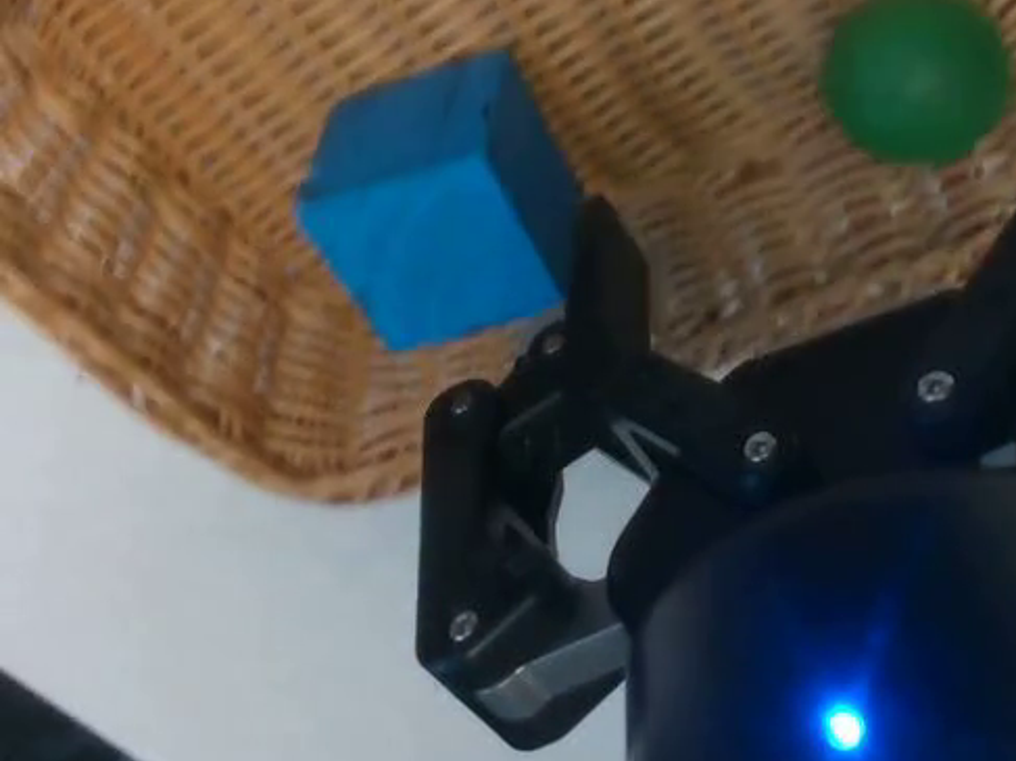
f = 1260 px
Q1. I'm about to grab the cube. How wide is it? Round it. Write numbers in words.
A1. Seven centimetres.

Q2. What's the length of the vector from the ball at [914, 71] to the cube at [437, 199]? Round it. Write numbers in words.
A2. Eleven centimetres.

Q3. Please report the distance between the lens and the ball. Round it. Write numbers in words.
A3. Twenty-nine centimetres.

